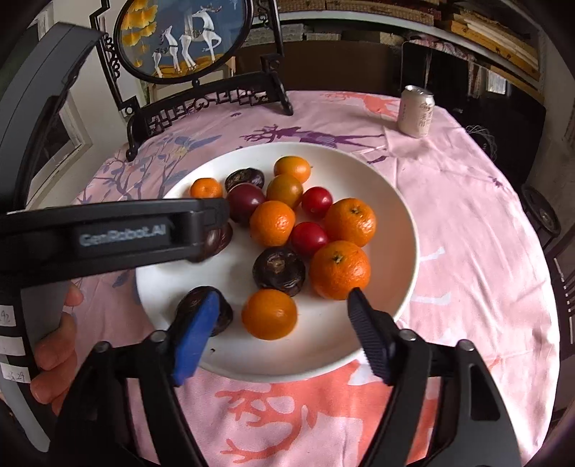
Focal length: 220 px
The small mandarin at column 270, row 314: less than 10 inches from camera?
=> Yes
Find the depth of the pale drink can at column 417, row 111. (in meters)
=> 0.288 meters
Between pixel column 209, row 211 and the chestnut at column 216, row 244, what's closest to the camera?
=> Pixel column 209, row 211
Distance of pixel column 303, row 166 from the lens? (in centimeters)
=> 23.0 centimeters
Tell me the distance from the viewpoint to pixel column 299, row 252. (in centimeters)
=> 17.6 centimeters
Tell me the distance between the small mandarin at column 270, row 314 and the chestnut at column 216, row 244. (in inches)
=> 3.5 inches
